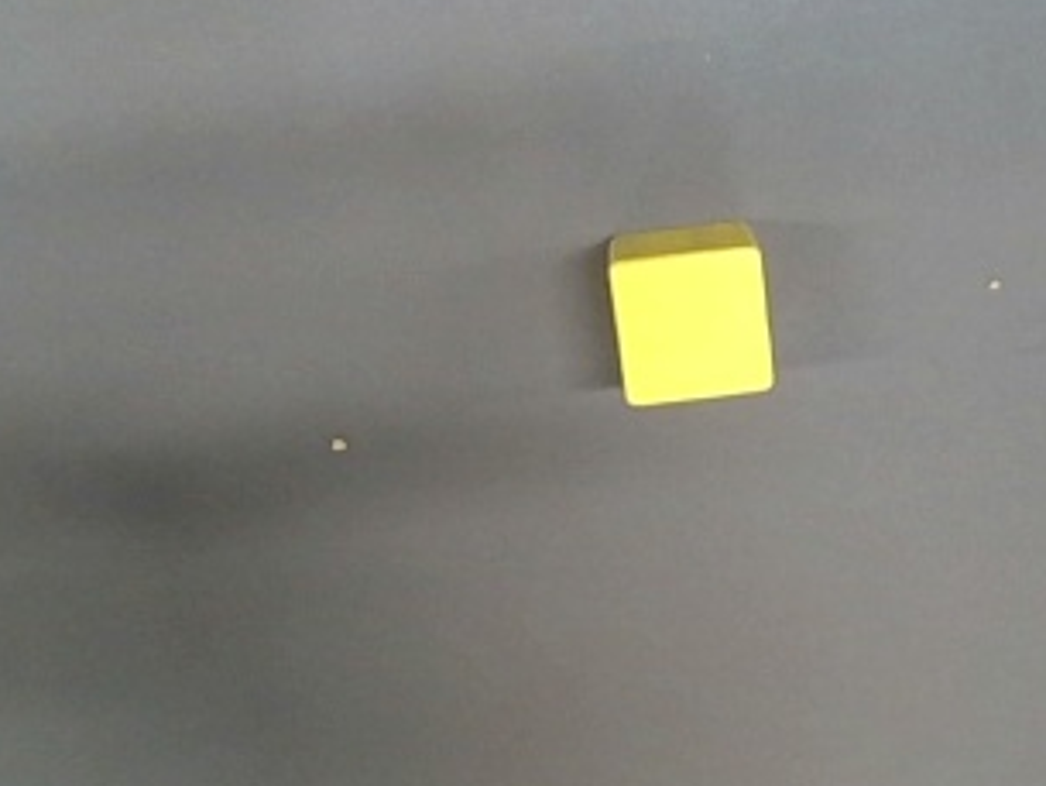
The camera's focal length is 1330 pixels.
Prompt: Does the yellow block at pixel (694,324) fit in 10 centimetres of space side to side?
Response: Yes.

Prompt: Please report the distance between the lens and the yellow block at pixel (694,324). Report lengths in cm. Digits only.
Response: 43.6

